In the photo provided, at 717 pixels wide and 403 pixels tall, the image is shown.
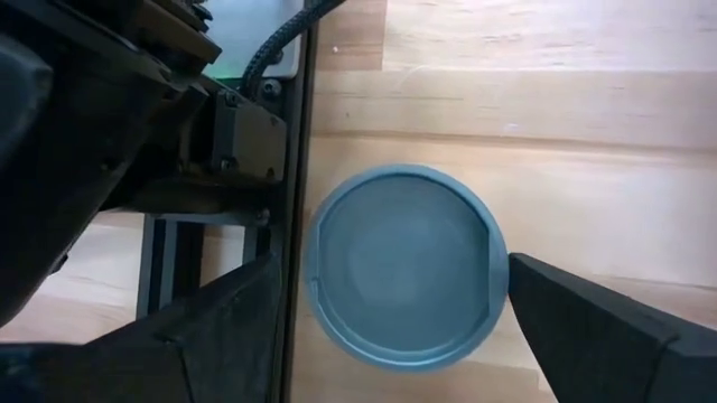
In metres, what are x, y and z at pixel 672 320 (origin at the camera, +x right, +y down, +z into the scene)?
(0.057, 0.021, 0.065)

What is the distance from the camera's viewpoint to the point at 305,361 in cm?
18.2

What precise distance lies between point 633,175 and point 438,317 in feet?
0.360

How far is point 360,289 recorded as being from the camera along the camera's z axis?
0.122 meters

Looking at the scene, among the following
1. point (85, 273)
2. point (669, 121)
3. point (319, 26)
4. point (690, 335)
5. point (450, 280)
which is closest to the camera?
point (690, 335)

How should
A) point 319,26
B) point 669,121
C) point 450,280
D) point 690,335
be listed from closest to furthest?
point 690,335
point 450,280
point 669,121
point 319,26

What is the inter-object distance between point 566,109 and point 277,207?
0.135 m

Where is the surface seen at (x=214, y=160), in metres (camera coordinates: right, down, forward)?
(-0.047, -0.014, 0.114)

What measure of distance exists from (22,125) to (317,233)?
0.083 m

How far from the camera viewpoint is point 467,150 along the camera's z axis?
0.549 ft

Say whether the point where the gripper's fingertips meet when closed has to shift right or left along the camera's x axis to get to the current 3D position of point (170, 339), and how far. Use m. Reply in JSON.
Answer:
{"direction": "left", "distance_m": 0.041}

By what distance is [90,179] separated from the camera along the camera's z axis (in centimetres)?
6.2

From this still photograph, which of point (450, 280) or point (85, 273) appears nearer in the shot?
point (450, 280)

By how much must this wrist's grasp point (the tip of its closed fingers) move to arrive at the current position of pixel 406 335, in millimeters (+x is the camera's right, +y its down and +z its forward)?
(4, 24, 10)

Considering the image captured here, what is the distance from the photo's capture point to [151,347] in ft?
0.178

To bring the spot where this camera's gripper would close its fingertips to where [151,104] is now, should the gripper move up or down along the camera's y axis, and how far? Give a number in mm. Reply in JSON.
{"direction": "up", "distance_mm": 36}

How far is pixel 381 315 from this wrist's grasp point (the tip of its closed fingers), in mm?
21

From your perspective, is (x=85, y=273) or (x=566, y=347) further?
(x=85, y=273)

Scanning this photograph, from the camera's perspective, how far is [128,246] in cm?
20.2

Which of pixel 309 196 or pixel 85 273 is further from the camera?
pixel 85 273

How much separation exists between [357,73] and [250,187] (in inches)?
3.10

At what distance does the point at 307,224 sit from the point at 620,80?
0.508 feet

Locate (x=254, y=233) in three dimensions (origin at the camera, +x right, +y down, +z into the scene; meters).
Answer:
(-0.048, 0.013, 0.163)

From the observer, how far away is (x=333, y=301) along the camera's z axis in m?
0.123

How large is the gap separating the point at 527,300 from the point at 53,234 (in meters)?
0.105

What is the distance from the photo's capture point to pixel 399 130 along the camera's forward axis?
174 mm

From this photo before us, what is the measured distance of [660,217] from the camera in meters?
0.151
